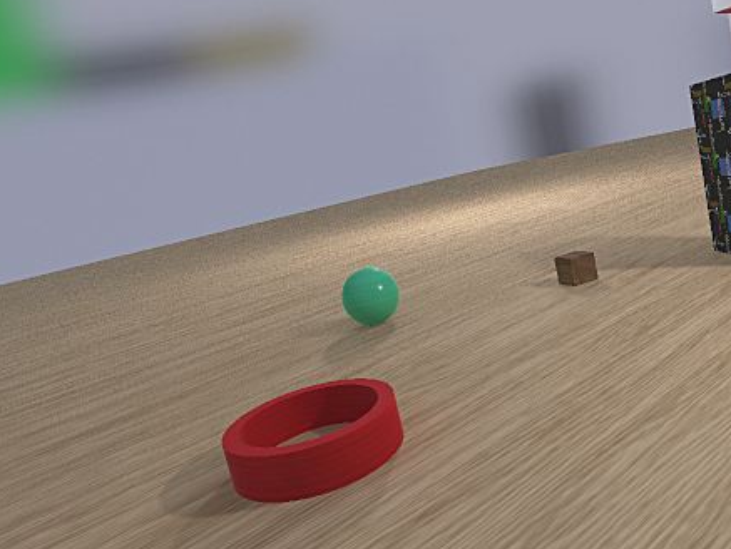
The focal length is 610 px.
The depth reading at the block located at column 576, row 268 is 56.1 cm.
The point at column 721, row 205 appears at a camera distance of 53.5 cm.
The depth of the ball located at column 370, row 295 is 57.6 cm.
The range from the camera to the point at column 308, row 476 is 29.2 cm.
